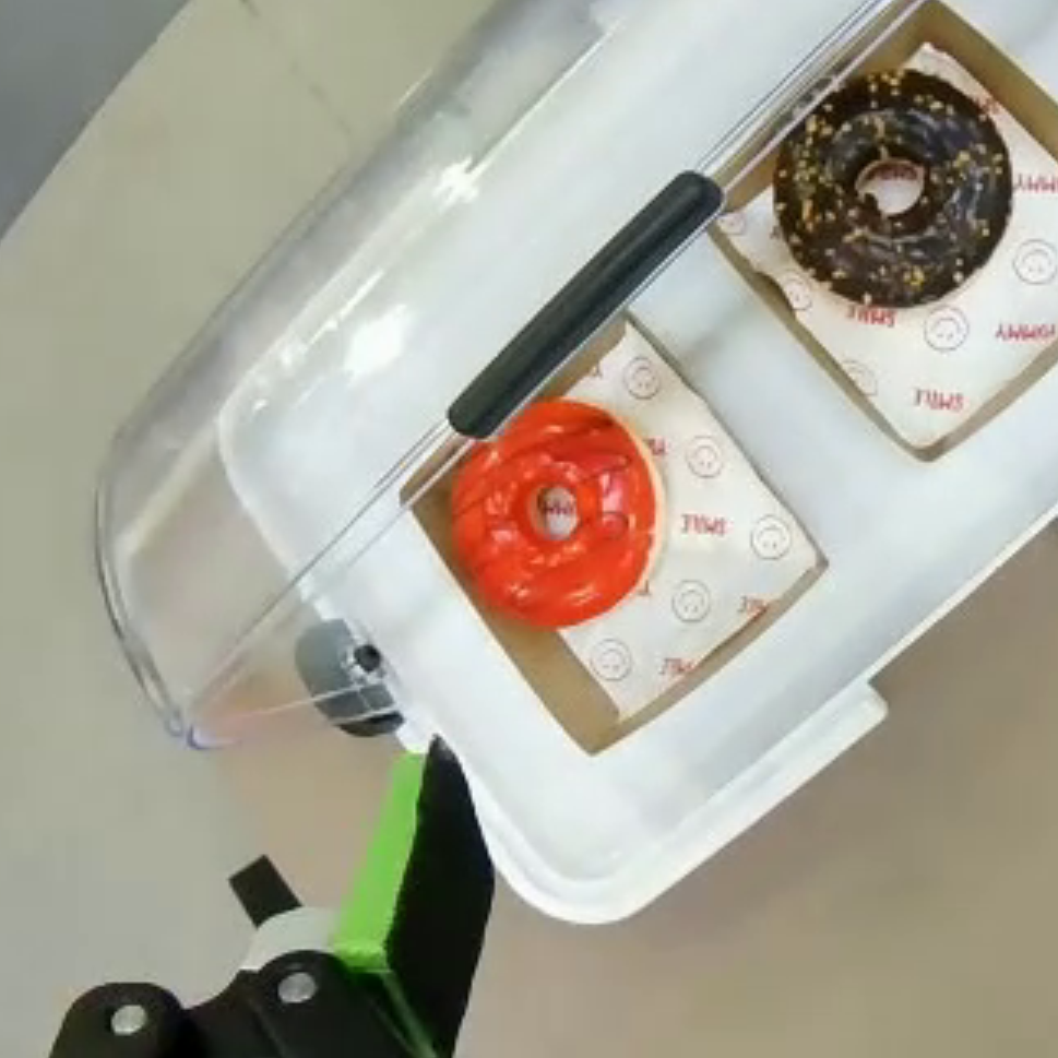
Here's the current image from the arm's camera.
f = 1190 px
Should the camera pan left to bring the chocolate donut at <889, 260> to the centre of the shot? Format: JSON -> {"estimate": "no"}
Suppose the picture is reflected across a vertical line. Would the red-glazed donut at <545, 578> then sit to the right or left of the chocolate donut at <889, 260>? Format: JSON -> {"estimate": "right"}
